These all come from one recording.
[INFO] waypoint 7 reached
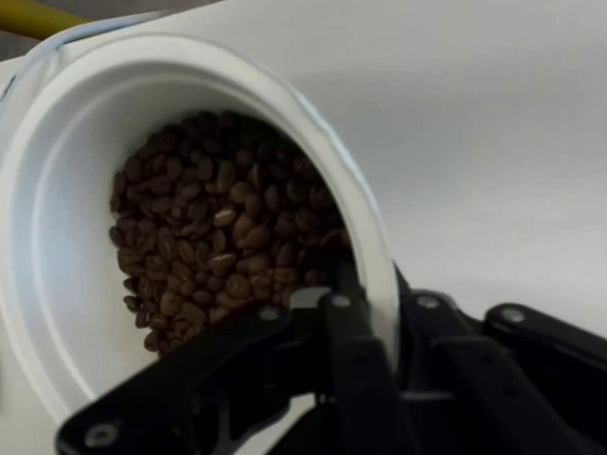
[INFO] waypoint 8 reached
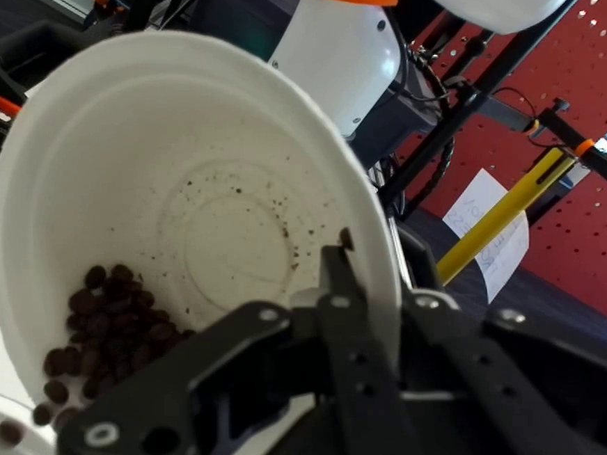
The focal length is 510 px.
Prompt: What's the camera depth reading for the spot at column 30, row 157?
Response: Around 17.6 cm.

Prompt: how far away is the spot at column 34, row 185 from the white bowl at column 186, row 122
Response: Estimated: 6.2 cm.

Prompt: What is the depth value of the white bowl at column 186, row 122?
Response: I'd estimate 18.0 cm.

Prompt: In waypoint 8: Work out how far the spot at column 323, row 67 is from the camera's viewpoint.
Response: 45.2 cm or so.

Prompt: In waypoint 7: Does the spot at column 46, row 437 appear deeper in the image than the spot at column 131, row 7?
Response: no

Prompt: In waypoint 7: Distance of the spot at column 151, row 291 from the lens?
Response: Looks like 20.5 cm.

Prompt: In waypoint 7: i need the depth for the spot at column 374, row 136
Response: 28.5 cm.

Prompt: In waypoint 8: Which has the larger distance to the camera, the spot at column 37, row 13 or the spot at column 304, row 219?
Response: The spot at column 37, row 13 is farther.

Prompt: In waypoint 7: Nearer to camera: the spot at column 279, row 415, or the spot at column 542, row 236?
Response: That's the spot at column 279, row 415.

